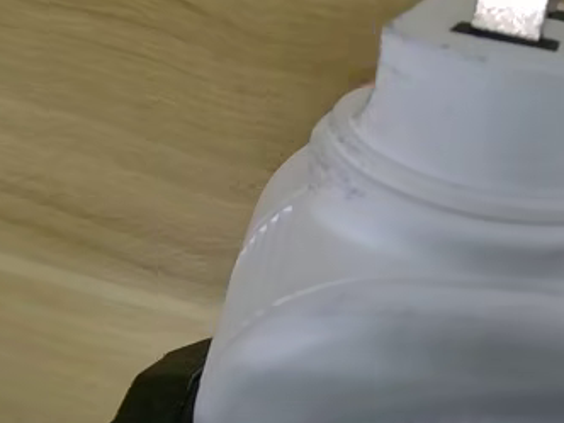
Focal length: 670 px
pixel column 106, row 313 depth (from camera) (inches): 5.2
camera depth of pixel column 36, row 418 (inches): 5.7
Distance (pixel column 106, row 313, pixel column 332, row 56) (inches): 2.6
lens-to-pixel column 213, row 31 distance (inches): 4.1
distance camera to pixel column 332, row 56 (inches): 4.0
measured depth of pixel column 38, row 56 (inches): 4.5
d(pixel column 38, row 56, pixel column 36, row 418) (inches): 3.0
lens-to-pixel column 191, row 316 distance (inches): 5.0
